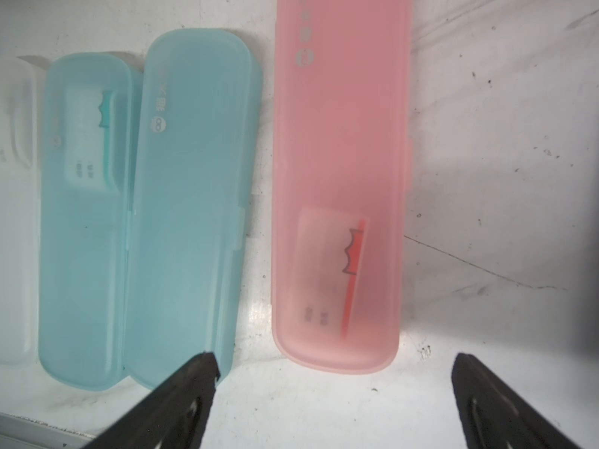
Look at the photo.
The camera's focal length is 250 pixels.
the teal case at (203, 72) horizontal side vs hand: Left.
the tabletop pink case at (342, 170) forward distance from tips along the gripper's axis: 7.2 centimeters.
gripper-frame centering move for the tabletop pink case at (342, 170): 0.2 centimeters right / 5.1 centimeters up.
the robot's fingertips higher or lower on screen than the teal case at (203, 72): Lower.
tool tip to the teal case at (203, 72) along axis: 11.5 centimeters.
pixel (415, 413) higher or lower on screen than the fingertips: Lower.
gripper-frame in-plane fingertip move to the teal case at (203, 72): 8.4 centimeters left / 9.7 centimeters up.
